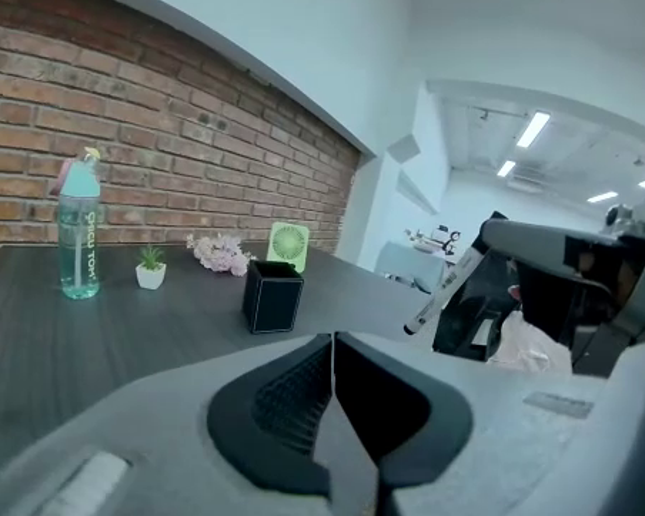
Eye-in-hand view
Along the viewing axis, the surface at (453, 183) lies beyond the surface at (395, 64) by 338 centimetres.
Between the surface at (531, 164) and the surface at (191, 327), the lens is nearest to the surface at (191, 327).
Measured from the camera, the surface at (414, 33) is 112 centimetres away.
